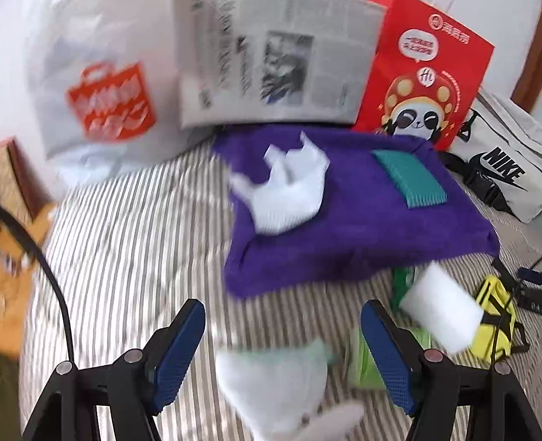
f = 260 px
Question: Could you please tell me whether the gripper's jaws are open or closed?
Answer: The gripper's jaws are open.

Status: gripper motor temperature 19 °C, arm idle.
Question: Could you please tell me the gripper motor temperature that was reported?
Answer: 19 °C

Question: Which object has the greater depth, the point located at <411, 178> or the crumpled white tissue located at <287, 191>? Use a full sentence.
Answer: Out of the point located at <411, 178> and the crumpled white tissue located at <287, 191>, the one further from the camera is the point located at <411, 178>.

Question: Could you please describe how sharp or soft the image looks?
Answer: Slightly soft and blurry

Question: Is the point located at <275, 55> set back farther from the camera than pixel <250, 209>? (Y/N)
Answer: Y

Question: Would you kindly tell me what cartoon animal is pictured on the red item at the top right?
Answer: A penguin

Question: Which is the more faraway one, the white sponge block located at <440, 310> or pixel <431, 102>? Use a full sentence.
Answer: Between the white sponge block located at <440, 310> and pixel <431, 102>, the one lying at greater depth is pixel <431, 102>.

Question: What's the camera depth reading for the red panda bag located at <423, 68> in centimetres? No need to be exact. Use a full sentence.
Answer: Measured from the camera, the red panda bag located at <423, 68> is 30 centimeters away.

